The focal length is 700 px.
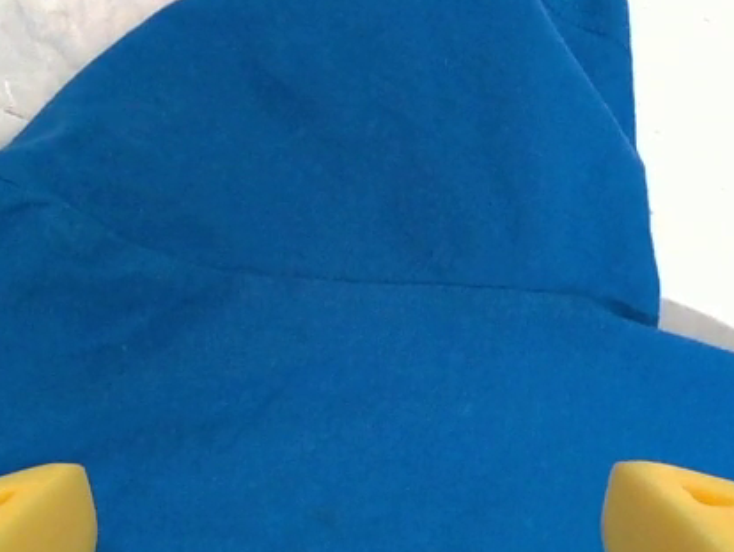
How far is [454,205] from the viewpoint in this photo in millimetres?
205

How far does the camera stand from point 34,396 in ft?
0.520

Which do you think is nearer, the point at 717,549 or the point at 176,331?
the point at 717,549

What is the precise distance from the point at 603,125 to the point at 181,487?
166 mm

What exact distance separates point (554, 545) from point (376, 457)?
0.194ft

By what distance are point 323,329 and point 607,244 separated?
0.097 metres

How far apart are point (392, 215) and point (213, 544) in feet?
0.317

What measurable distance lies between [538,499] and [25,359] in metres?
0.141

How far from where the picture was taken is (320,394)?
0.183m

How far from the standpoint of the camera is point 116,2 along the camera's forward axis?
18.4 cm

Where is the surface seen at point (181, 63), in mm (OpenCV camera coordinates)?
(-50, -57, 182)

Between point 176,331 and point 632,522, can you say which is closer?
point 632,522

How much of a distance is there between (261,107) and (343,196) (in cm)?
3.3

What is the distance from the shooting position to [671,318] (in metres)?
0.234

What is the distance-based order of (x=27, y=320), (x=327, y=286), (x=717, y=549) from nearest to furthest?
1. (x=717, y=549)
2. (x=27, y=320)
3. (x=327, y=286)

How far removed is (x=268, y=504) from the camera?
0.174m

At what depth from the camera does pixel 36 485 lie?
0.082m

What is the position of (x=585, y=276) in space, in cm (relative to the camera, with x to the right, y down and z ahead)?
(6.7, 0.0, 21.6)

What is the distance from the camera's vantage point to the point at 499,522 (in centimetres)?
19.6

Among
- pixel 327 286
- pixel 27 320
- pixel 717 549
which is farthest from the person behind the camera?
pixel 327 286

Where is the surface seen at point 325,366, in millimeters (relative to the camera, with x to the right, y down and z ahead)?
(-11, 24, 184)

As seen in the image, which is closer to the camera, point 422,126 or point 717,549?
point 717,549

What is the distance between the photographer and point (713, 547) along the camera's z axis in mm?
71
